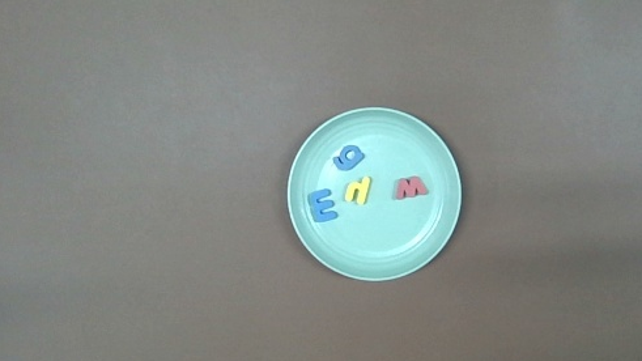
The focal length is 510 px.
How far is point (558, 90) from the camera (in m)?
0.593
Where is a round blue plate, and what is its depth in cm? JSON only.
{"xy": [375, 183], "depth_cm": 60.4}
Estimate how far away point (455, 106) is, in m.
0.597
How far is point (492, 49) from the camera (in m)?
0.587
